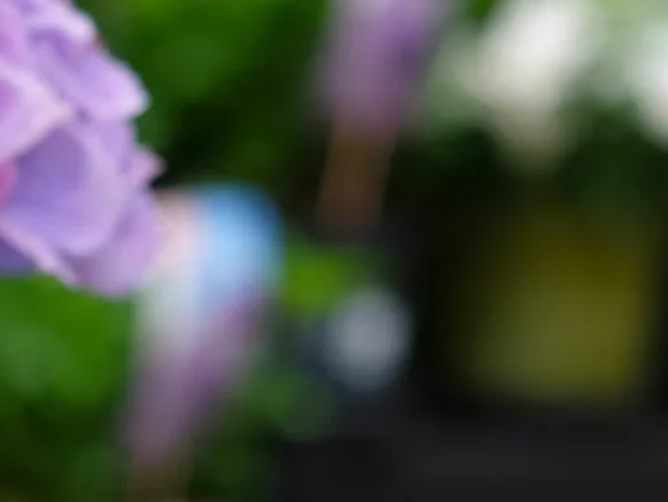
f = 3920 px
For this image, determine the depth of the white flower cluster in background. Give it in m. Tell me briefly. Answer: The depth is 1.98 metres.
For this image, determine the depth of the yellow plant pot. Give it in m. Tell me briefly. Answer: The depth is 2.10 metres.
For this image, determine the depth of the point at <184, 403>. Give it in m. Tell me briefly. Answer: The depth is 1.61 metres.
